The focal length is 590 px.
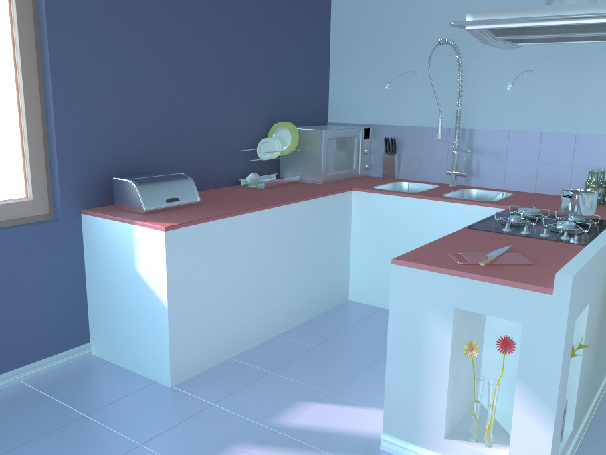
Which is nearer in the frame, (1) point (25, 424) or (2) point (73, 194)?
(1) point (25, 424)

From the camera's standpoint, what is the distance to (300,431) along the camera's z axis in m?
2.36

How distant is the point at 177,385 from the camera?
8.94 feet

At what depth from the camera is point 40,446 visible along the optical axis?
2.24 meters

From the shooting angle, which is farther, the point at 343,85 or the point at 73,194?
the point at 343,85

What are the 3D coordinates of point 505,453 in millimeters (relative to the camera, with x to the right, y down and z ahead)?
(693, 773, 2014)

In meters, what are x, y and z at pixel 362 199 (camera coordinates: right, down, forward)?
(0.38, -0.18, 3.73)

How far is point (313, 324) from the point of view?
3.49 m

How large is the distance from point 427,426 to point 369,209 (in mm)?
1790

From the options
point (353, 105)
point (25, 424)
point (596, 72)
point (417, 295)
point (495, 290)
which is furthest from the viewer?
point (353, 105)

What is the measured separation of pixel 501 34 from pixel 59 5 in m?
1.93

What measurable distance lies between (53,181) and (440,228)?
2.09m

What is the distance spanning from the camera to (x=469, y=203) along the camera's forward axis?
10.9ft

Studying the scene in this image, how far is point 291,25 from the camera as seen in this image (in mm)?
3988

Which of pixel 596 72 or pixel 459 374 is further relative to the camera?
pixel 596 72

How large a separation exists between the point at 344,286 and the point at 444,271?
1889mm

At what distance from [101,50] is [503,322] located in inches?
86.5

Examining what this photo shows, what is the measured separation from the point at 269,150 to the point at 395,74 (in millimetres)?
1104

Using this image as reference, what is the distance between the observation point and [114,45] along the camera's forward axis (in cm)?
291

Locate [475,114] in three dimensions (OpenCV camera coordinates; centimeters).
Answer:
(112, -73, 383)

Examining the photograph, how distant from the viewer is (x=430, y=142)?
4028 millimetres

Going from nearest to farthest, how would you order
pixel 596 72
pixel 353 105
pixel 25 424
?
1. pixel 25 424
2. pixel 596 72
3. pixel 353 105

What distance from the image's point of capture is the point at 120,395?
2627 millimetres
